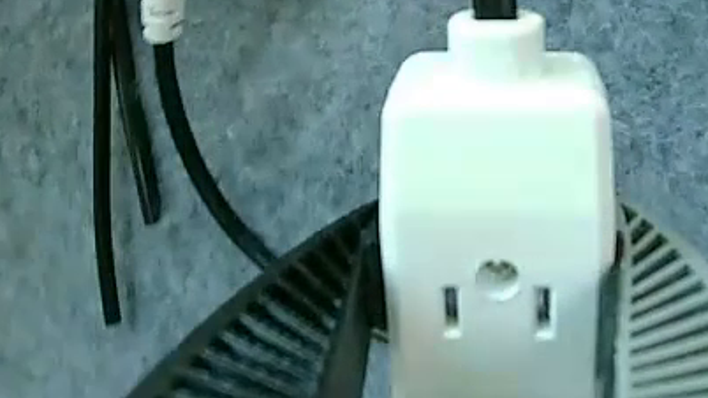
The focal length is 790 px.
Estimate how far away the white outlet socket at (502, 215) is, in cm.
11.0
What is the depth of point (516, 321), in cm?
11.1
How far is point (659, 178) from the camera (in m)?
0.17
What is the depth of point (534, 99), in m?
0.11
